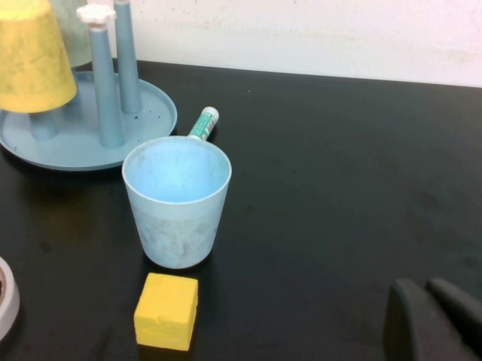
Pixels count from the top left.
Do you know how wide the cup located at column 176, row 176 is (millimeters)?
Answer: Around 67 mm, I'd say.
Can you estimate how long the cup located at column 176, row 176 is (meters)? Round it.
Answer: Approximately 0.10 m.
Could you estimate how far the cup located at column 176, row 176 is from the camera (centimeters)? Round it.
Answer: That's 36 cm.
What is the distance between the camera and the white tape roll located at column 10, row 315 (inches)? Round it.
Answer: I'd say 12 in.
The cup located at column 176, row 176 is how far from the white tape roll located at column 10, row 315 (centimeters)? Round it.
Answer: It comes to 15 cm.
